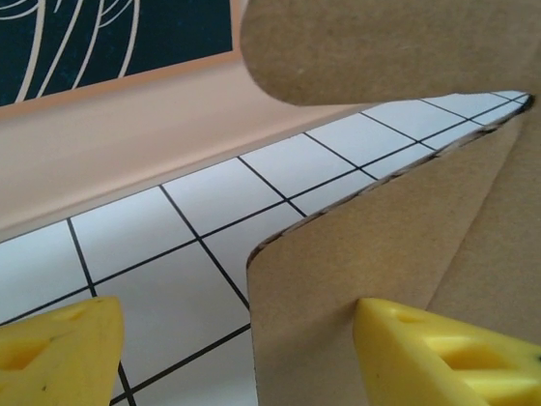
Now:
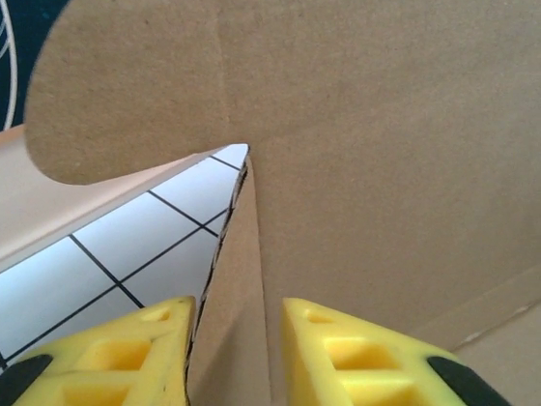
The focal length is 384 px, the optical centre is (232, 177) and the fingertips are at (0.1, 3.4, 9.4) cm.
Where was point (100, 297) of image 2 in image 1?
[178, 248]
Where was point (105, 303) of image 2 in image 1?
[178, 255]
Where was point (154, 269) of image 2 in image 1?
[234, 231]
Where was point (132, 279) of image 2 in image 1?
[212, 237]
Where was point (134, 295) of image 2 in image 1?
[212, 252]
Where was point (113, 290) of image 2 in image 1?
[191, 244]
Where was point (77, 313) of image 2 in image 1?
[152, 260]
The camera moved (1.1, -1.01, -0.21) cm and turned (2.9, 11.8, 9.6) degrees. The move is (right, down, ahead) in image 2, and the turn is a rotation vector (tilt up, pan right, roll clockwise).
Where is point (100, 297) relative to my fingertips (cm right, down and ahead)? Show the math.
Same point in image 1: (178, 248)
Lens distortion: small, but the point shifts too little to triangulate reliably
Depth ≈ 32.7 cm
Right of the camera = (x − centre x) × depth ÷ focal length = (100 − 232) × 32.7 ÷ 384 = -11.2 cm
Down from the camera = (y − centre y) × depth ÷ focal length = (297 − 177) × 32.7 ÷ 384 = 10.2 cm
Offset = (right, down, depth) − fingertips = (-11.2, 10.2, 32.7) − (0.1, 3.4, 9.4) = (-11.3, 6.8, 23.3) cm
Between the fingers? no
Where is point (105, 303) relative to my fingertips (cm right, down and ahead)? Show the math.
Same point in image 1: (178, 255)
Lens distortion: too large to triangulate
Depth ≈ 32.1 cm
Right of the camera = (x − centre x) × depth ÷ focal length = (105 − 232) × 32.1 ÷ 384 = -10.6 cm
Down from the camera = (y − centre y) × depth ÷ focal length = (303 − 177) × 32.1 ÷ 384 = 10.5 cm
Offset = (right, down, depth) − fingertips = (-10.6, 10.5, 32.1) − (0.1, 3.4, 9.4) = (-10.7, 7.1, 22.7) cm
Between the fingers? no
